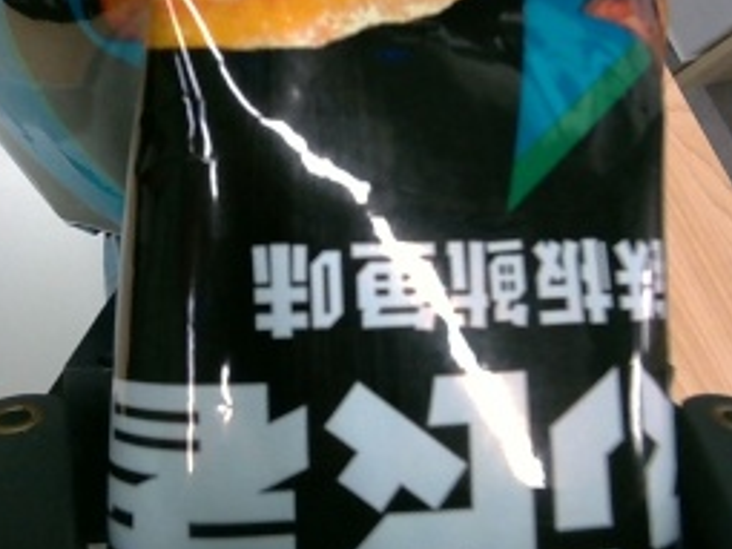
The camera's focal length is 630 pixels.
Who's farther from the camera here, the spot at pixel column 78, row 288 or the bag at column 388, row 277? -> That's the spot at pixel column 78, row 288.
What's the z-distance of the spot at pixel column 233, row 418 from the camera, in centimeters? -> The depth is 5.8 centimeters.
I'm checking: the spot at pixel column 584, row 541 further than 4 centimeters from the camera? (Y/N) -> Y
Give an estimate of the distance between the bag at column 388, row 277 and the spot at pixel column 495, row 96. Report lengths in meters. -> Estimated: 0.020 meters.
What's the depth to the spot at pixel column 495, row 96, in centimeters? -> 6.2 centimeters, roughly.
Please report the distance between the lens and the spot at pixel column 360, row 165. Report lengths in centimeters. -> Approximately 6.0 centimeters.
